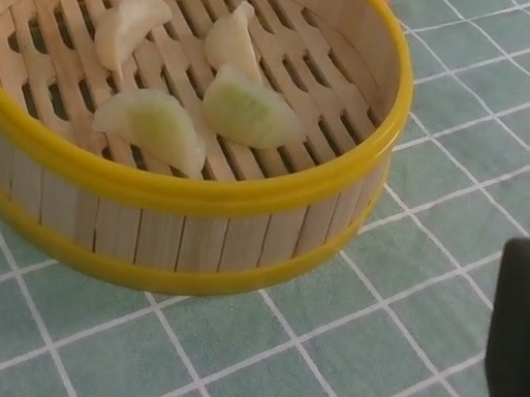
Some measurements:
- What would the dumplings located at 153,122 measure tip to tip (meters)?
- It's about 0.051 m long.
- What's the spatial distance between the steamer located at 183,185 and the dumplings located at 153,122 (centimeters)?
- ~5.9 cm
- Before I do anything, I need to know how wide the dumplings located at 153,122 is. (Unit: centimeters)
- Roughly 2.9 cm.
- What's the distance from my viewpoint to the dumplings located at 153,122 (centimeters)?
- The camera is 42.7 cm from the dumplings located at 153,122.
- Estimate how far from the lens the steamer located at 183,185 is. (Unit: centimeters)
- Approximately 37.5 cm.
